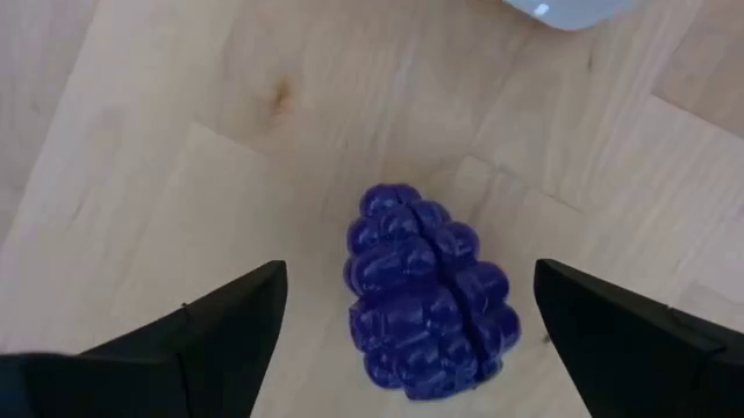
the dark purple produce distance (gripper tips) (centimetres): 1.5
